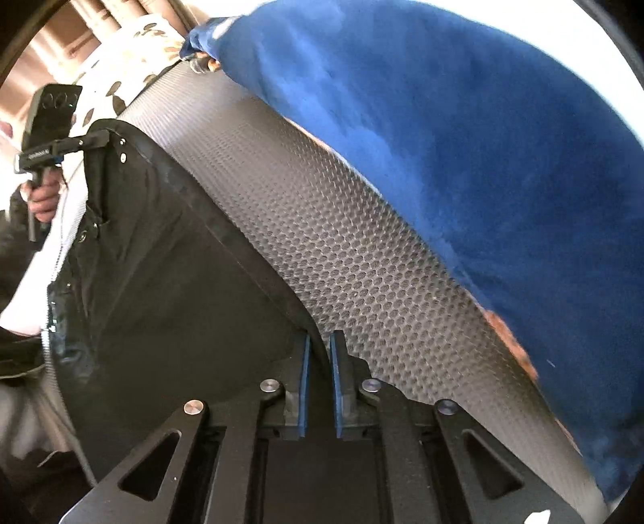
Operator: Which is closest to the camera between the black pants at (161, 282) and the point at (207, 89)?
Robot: the black pants at (161, 282)
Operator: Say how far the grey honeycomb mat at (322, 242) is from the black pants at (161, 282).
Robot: about 11.7 centimeters
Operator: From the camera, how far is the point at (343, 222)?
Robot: about 14.7 centimeters
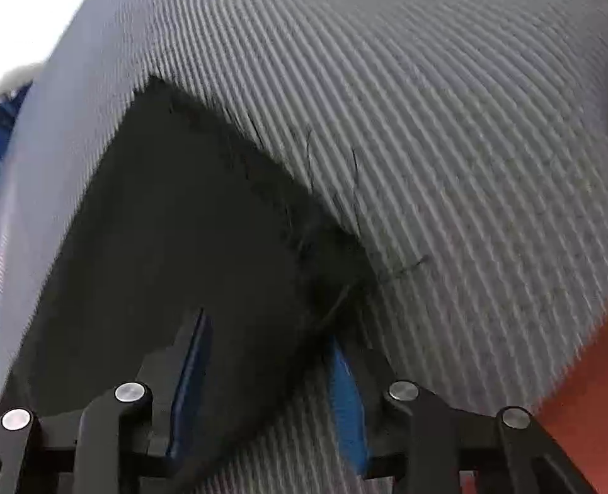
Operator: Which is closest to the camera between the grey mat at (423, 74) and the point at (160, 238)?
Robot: the grey mat at (423, 74)
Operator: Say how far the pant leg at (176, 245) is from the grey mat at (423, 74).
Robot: about 12.1 centimeters
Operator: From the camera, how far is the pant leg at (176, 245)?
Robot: about 16.1 centimeters
